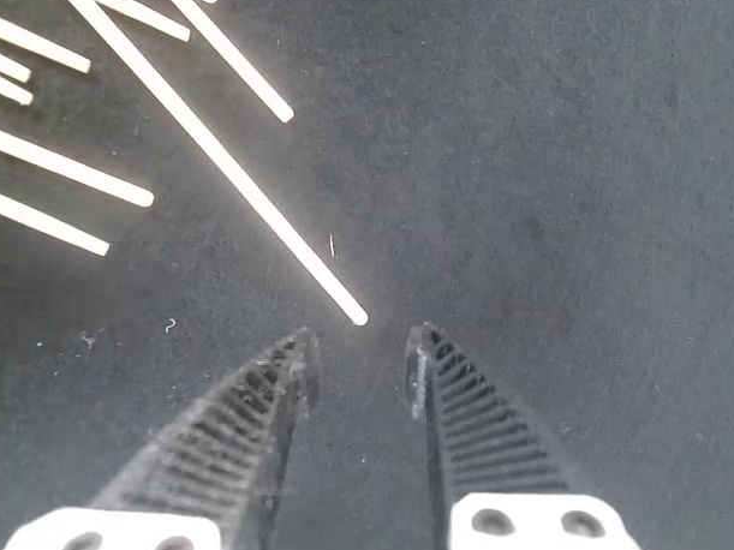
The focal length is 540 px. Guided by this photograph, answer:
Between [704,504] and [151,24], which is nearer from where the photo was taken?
[151,24]

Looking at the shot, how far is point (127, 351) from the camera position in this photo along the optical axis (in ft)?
0.62

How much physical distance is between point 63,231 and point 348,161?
10.3cm

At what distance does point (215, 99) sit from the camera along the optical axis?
196mm

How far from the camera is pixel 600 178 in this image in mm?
240

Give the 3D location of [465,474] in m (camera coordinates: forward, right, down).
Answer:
(0.090, 0.016, 0.033)

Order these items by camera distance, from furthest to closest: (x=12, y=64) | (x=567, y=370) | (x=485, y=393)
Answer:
(x=567, y=370) > (x=12, y=64) > (x=485, y=393)

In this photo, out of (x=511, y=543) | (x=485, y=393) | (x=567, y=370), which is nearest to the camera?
(x=511, y=543)

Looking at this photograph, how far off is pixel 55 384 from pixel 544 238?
19.5 centimetres

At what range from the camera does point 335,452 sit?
21.1 cm

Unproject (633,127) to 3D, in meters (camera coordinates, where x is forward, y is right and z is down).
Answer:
(0.245, 0.119, -0.066)

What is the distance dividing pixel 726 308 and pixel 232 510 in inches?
10.44

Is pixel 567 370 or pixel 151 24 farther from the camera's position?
pixel 567 370

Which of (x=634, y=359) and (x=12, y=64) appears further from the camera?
(x=634, y=359)

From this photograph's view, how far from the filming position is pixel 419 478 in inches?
8.72

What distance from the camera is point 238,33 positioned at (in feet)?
0.65

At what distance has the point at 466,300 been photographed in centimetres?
22.5

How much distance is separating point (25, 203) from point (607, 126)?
23.0 centimetres

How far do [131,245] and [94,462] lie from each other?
2.98 inches

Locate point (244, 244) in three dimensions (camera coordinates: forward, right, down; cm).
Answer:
(20.0, -4.5, -1.1)

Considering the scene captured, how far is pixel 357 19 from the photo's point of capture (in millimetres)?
209

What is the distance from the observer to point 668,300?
0.25m

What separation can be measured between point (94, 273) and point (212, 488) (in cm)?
12.8
